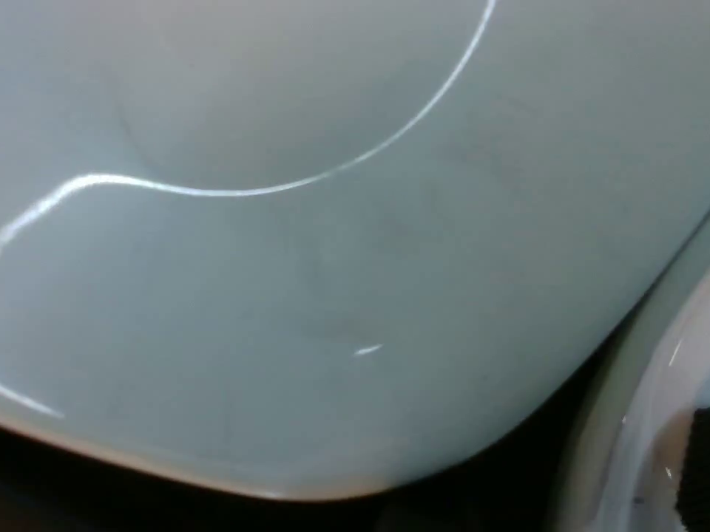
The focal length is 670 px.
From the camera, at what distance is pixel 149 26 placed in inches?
3.06

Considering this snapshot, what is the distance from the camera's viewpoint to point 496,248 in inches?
3.41

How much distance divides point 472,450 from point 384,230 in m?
0.030

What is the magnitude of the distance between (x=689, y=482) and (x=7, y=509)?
106mm

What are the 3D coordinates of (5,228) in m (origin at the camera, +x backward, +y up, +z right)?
(-0.079, 0.004, -0.042)

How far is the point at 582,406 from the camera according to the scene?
0.092 m

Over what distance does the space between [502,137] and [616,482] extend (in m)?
0.061

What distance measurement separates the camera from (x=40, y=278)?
3.15 inches

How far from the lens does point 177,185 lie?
0.084m

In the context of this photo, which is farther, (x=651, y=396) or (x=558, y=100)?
(x=651, y=396)

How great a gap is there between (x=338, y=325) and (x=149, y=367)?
0.079ft

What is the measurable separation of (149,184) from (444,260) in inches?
1.54

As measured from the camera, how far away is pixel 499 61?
0.085 metres

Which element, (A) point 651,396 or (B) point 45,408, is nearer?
(B) point 45,408

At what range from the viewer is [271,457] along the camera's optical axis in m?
0.081

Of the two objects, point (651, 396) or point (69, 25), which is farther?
point (651, 396)

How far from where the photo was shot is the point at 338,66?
0.083m

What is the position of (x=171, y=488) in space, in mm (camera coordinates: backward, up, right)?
(-87, -30, -24)

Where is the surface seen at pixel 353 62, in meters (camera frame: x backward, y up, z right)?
(-0.084, 0.025, 0.000)

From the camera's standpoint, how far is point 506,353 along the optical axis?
0.083 metres

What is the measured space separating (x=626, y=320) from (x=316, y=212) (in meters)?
0.041
